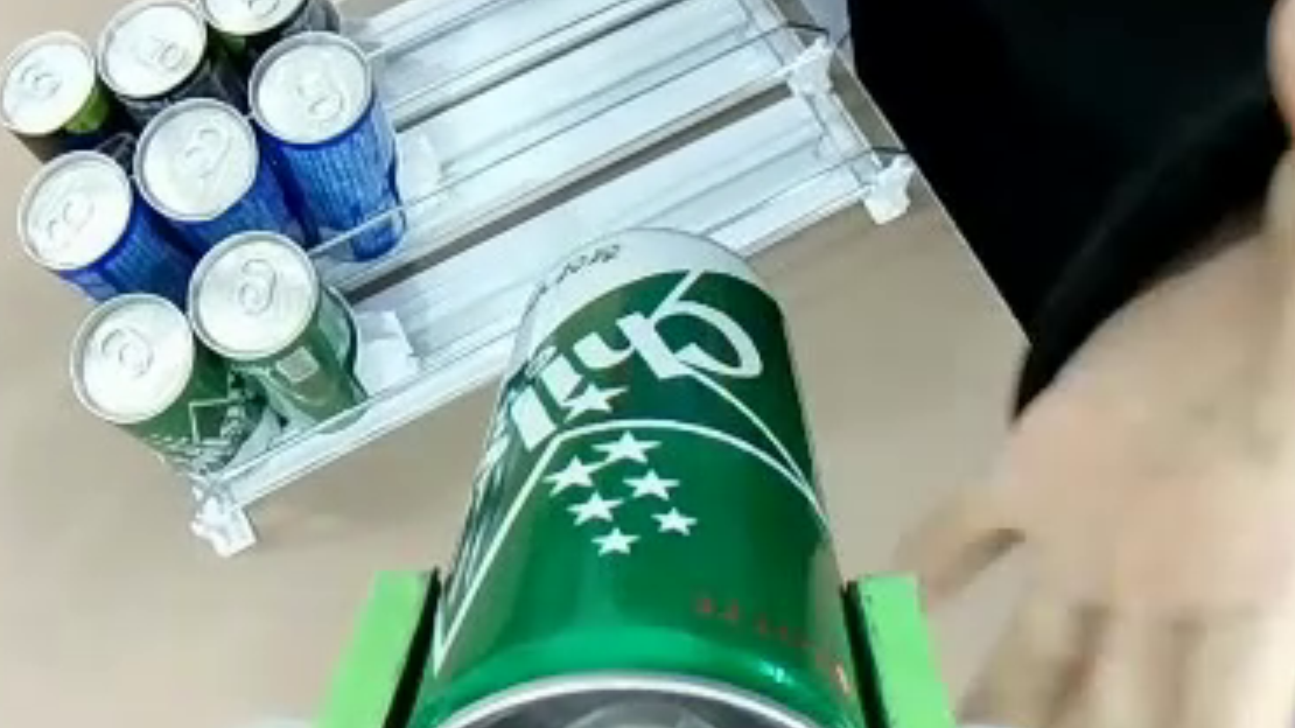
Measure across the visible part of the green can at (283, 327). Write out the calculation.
Actual span ~ 4.3 cm
Edges: (245, 367), (324, 287)
Span in pixels = sqrt((324 - 245)**2 + (367 - 287)**2) = 112 px
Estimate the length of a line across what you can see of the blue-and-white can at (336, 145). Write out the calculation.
Actual span ~ 5.0 cm
Edges: (278, 166), (390, 126)
Span in pixels = sqrt((390 - 278)**2 + (166 - 126)**2) = 119 px
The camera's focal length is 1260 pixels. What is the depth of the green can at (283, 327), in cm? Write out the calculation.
Distance = focal length * actual span / span in pixels = 1260 * 4.3 / 112 = 48.4 cm
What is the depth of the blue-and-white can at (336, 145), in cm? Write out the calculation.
Distance = focal length * actual span / span in pixels = 1260 * 5.0 / 119 = 52.9 cm
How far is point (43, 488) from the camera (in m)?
0.590
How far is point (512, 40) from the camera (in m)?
0.660
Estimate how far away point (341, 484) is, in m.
0.589
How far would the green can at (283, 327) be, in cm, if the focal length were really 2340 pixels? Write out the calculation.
Distance = focal length * actual span / span in pixels = 2340 * 4.3 / 112 = 89.8 cm
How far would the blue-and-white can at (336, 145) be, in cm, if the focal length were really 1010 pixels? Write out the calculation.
Distance = focal length * actual span / span in pixels = 1010 * 5.0 / 119 = 42.4 cm
